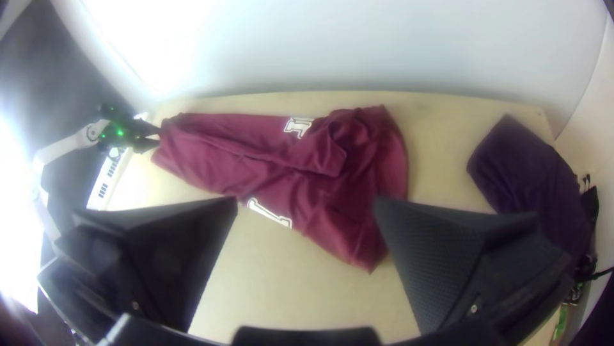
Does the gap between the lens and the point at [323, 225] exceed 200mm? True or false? True.
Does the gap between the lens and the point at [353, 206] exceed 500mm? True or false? False.
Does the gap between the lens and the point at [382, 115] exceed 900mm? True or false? False.
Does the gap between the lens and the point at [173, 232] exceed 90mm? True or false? False.
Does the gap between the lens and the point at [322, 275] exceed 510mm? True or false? False.
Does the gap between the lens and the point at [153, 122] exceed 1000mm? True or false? False.
